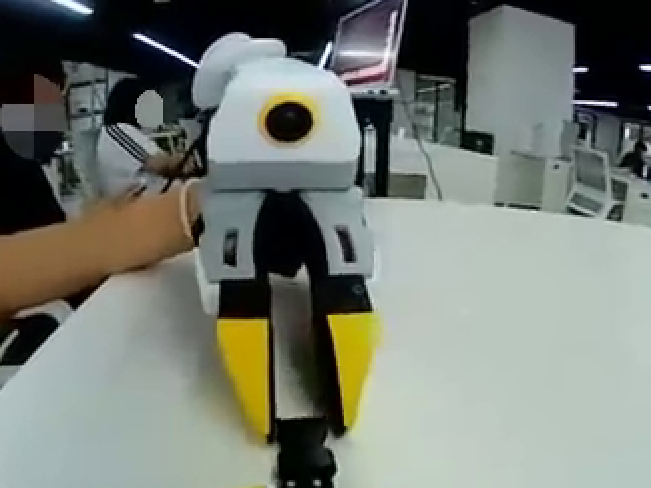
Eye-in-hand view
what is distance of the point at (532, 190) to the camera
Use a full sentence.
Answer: The point at (532, 190) has a depth from the camera of 415.1 cm.
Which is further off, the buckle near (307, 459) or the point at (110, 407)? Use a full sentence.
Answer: In this photo, of the buckle near (307, 459) and the point at (110, 407), the more distant one is the point at (110, 407).
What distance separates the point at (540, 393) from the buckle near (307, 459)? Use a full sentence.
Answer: The estimated distance from the buckle near (307, 459) to the point at (540, 393) is 12.4 cm.
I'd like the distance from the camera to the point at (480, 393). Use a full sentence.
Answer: The point at (480, 393) sits 18.0 cm from the camera.
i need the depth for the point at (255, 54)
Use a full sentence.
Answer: In camera coordinates, the point at (255, 54) has a depth of 21.9 cm.
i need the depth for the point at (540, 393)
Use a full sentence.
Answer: The z-distance from the camera to the point at (540, 393) is 17.9 cm.
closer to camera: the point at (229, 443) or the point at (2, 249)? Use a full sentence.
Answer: Looking at the point at (229, 443) and the point at (2, 249), what sits nearer the lens is the point at (229, 443).
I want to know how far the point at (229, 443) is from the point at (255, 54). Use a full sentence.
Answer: A straight line from the point at (229, 443) to the point at (255, 54) would be 19.9 cm long.
